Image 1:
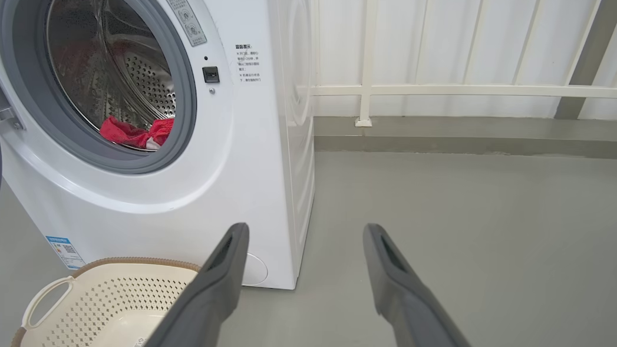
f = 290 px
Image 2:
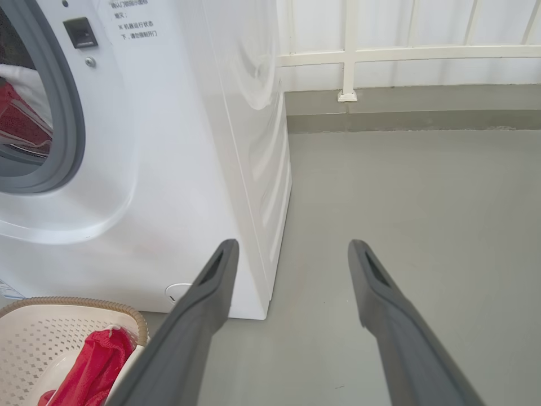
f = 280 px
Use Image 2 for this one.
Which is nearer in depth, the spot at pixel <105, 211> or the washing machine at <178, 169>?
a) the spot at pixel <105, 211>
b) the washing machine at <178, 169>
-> b
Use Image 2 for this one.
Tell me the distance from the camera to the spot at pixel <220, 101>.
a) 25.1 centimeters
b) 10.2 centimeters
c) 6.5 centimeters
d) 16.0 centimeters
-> a
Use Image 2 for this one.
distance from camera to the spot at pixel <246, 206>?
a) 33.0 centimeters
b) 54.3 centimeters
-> a
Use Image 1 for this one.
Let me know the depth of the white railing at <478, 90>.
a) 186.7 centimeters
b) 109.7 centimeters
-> b
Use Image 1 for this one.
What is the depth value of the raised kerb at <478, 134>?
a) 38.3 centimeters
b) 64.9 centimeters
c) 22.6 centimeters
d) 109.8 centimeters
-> d
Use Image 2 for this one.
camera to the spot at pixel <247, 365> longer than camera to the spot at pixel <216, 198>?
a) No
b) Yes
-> b
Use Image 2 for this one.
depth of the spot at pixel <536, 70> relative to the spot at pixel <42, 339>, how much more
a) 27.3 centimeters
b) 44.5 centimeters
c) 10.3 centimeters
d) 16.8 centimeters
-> b
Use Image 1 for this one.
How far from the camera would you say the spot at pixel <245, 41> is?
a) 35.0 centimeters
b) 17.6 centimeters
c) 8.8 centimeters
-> a
